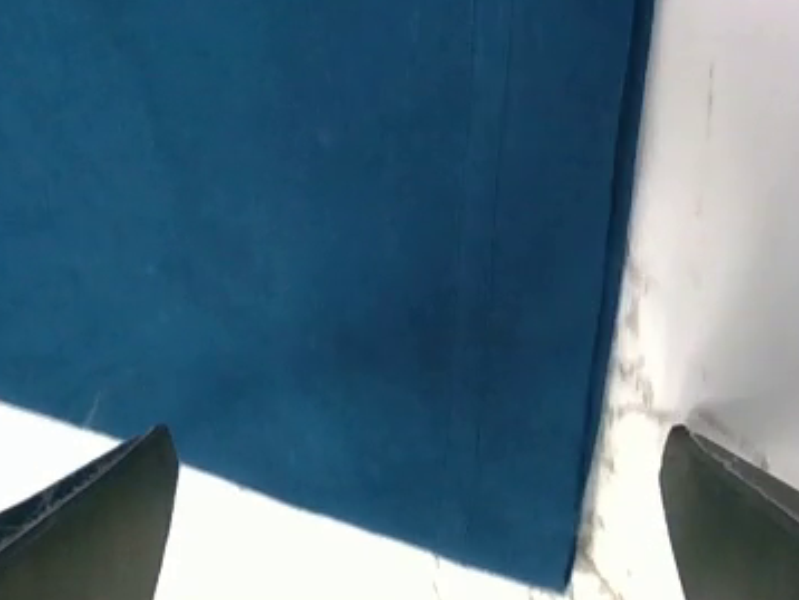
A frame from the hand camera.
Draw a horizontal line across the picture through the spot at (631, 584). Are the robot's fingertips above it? yes
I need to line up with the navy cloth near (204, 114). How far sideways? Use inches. left by 1.6
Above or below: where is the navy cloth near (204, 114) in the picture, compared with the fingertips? above
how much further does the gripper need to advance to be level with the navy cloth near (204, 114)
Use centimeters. 5.7
